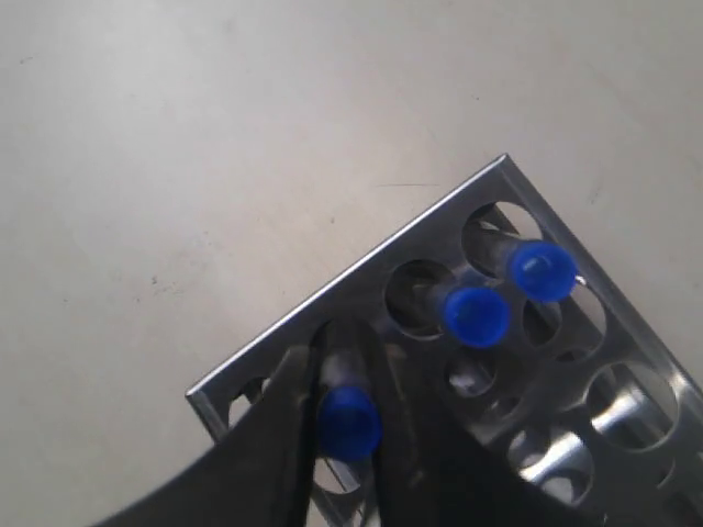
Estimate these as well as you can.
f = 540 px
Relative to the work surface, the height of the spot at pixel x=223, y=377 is 0.087 metres.
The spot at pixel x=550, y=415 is 0.084 metres above the work surface.
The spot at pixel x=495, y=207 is 0.082 metres above the work surface.
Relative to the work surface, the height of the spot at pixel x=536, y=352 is 0.085 metres.
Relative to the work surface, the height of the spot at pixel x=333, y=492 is 0.076 metres.
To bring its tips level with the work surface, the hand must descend 0.108 metres.
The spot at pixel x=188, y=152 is 0.000 metres above the work surface.
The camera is 0.230 metres above the work surface.
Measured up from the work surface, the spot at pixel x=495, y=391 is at 0.081 metres.
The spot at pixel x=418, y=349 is 0.085 metres above the work surface.
